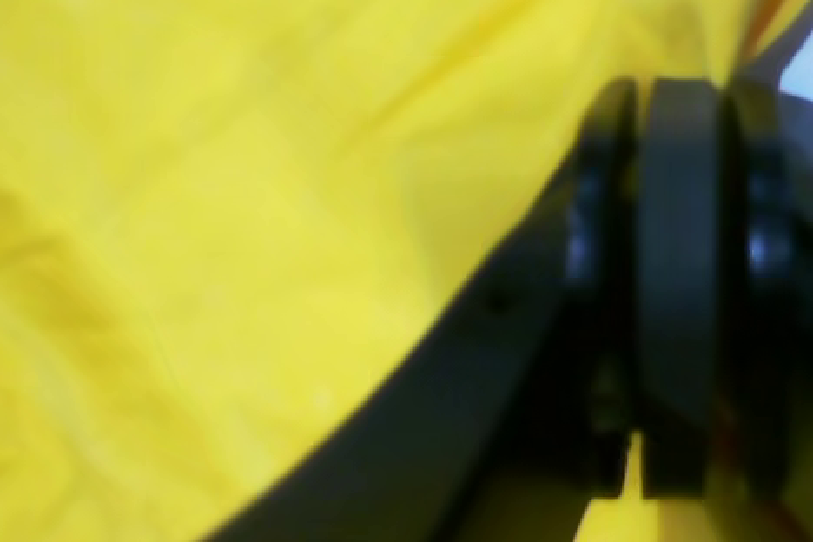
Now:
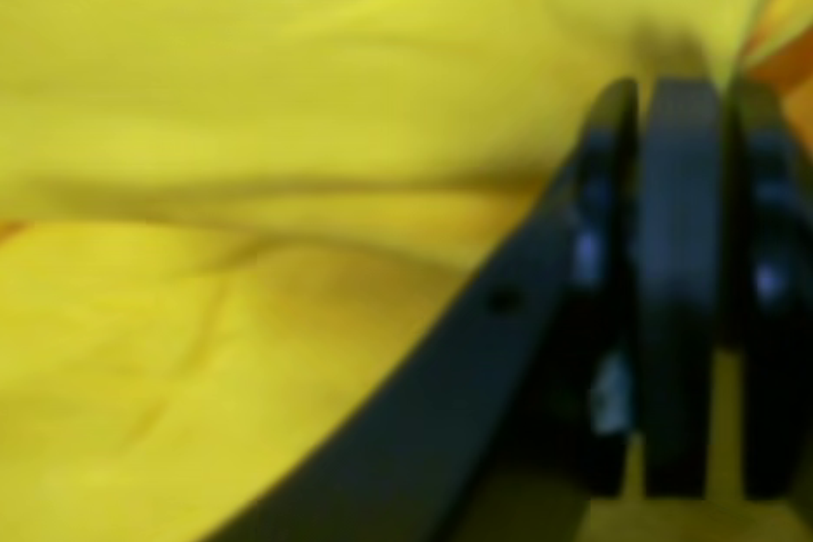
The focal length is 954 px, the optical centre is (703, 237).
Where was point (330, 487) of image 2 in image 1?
on the gripper
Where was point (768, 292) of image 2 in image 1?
on the gripper
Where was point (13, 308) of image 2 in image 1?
out of view
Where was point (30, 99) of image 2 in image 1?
out of view
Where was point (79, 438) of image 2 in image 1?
out of view
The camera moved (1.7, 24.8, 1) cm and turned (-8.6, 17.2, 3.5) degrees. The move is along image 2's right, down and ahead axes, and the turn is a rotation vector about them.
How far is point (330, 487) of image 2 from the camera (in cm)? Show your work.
Match in image 1: it moves with the camera, so can't triangulate
Depth ≈ 6.5 cm
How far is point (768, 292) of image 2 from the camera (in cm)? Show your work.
Match in image 1: it moves with the camera, so can't triangulate
Depth ≈ 8.9 cm
